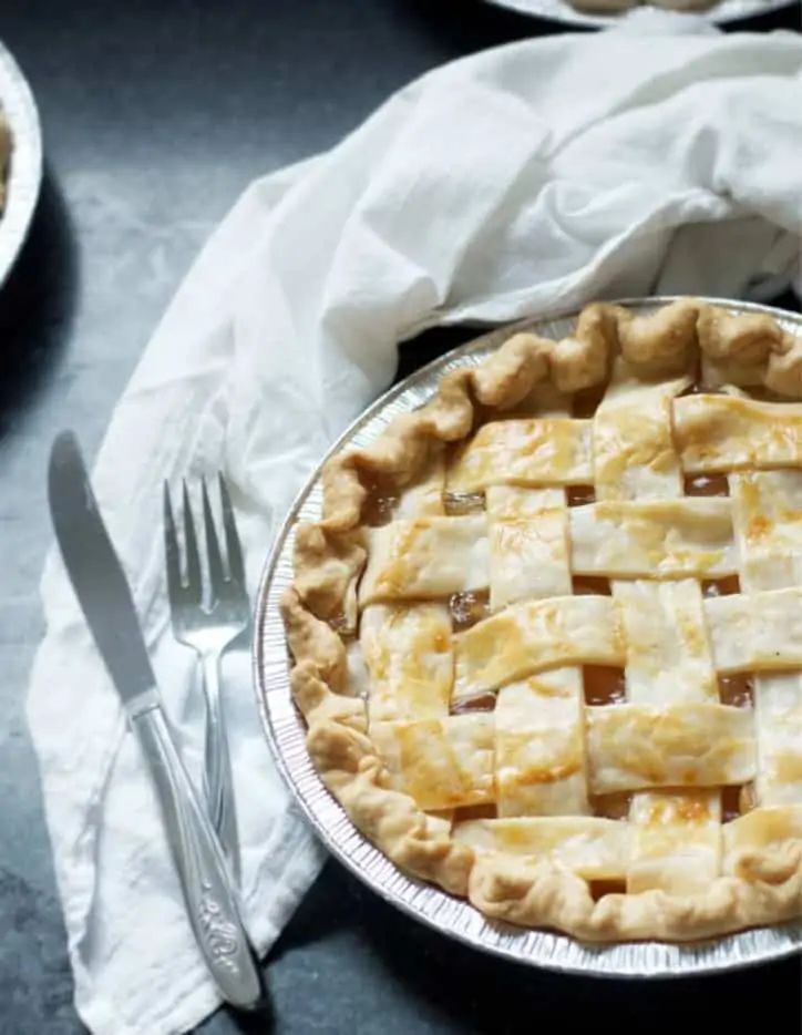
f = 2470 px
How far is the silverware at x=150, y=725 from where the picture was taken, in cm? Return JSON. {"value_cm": 80.6}
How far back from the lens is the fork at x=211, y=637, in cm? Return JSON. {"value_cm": 82.8}
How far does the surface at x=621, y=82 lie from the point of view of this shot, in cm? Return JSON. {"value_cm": 89.0}
